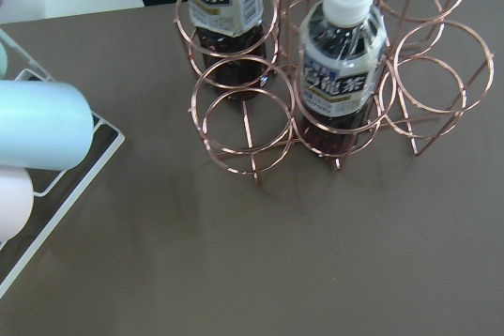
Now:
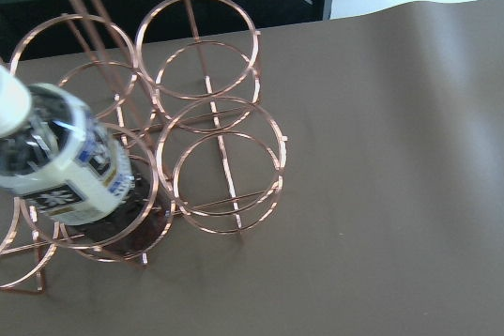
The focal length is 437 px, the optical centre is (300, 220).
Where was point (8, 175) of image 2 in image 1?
[339, 62]
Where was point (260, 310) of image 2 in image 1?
[430, 210]
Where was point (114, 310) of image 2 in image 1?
[315, 203]
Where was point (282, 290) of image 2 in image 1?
[447, 195]
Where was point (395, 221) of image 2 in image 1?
out of view
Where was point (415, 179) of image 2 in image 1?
out of view
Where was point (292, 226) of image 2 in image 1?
[454, 145]
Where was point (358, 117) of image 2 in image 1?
out of view
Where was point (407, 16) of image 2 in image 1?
out of view
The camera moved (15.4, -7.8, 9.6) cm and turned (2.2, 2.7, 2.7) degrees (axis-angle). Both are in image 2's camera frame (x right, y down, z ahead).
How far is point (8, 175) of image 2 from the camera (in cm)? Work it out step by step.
In image 1: (339, 62)
Lens distortion: small
Without the rotation = (339, 62) rotated by (-2.2, -2.7, -2.7) degrees = (311, 80)
Shift in x = 311 − 8 = 303 px
Pixels from centre = 311 − 300 = 11 px
Depth = (focal length × move right − pixels from centre × move ahead) / shift = (437 × 15.4 − 11 × 9.6) / 303 = (6729.8 − 105.6) / 303 = 6624.2 / 303 = 21.9 cm
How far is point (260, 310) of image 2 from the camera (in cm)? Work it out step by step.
In image 1: (430, 210)
Lens distortion: small
Without the rotation = (430, 210) rotated by (-2.2, -2.7, -2.7) degrees = (408, 221)
Shift in x = 408 − 260 = 148 px
Pixels from centre = 408 − 300 = 108 px
Depth = (focal length × move right − pixels from centre × move ahead) / shift = (437 × 15.4 − 108 × 9.6) / 148 = (6729.8 − 1036.8) / 148 = 5693 / 148 = 38.5 cm
